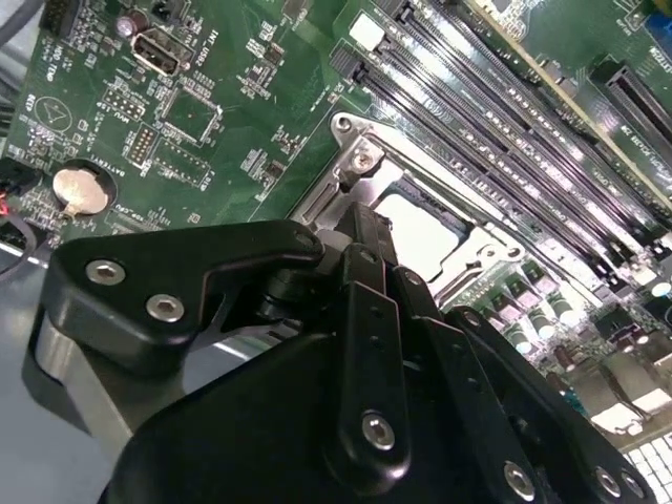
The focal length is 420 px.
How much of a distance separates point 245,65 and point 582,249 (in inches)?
6.25

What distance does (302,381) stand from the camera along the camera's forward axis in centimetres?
7.5

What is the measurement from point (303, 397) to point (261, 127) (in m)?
0.109

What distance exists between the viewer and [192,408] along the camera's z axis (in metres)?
0.061

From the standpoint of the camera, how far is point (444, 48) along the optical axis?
0.135 metres

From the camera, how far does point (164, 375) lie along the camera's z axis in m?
0.071

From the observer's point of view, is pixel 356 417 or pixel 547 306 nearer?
pixel 356 417

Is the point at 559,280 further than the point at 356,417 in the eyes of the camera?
Yes

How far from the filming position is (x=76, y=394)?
7.1cm

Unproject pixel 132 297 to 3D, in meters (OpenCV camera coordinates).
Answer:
(-0.034, 0.008, 0.070)

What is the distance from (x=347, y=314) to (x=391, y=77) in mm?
90

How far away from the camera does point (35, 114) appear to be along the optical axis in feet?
0.485

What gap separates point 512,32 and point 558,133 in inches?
1.62

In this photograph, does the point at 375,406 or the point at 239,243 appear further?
the point at 239,243

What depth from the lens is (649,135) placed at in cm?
15.3

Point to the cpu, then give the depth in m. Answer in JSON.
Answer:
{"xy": [426, 236], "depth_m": 0.171}

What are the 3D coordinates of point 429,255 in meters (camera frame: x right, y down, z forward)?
(0.041, 0.003, 0.177)

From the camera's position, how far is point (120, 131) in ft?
0.499
